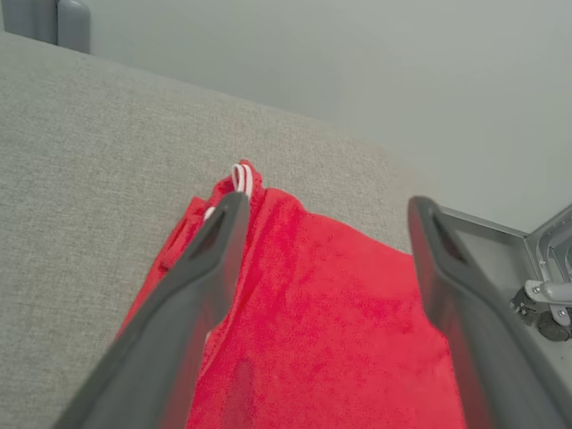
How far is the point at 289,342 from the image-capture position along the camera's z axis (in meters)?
0.205

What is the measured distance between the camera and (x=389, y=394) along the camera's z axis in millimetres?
210

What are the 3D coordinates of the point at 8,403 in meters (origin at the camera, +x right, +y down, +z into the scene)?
(-0.110, 0.075, 0.176)

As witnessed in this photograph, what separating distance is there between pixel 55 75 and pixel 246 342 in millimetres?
228

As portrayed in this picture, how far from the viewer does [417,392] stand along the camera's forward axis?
21.7cm

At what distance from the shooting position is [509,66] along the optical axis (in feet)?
1.910

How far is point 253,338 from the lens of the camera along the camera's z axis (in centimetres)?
20.0

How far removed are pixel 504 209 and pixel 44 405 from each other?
910 millimetres

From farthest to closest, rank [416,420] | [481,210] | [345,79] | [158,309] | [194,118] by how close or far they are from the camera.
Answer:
1. [481,210]
2. [345,79]
3. [194,118]
4. [416,420]
5. [158,309]

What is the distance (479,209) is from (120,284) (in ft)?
2.718

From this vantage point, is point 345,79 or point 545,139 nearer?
point 345,79

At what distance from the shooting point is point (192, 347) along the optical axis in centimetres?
7.6

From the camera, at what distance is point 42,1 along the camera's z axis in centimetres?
55.0

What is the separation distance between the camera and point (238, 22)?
1.825 feet

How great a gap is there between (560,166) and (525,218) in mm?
167

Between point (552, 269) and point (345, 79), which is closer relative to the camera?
point (345, 79)

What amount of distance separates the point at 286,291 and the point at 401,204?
6.34 inches

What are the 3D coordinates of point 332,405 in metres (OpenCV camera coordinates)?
(0.023, 0.090, 0.197)

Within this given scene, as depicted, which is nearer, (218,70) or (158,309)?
(158,309)

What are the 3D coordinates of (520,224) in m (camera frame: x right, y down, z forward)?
(0.545, 0.023, 0.897)

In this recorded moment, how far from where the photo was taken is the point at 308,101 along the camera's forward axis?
2.164 feet

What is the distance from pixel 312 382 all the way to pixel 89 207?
15.1 centimetres

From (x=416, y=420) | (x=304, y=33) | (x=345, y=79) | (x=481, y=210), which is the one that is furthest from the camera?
(x=481, y=210)
